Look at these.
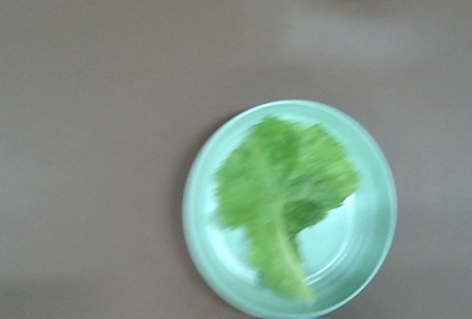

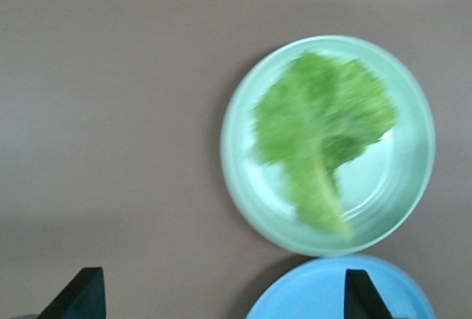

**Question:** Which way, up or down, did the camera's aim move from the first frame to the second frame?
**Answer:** down

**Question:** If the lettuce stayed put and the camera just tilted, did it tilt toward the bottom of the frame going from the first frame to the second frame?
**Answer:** yes

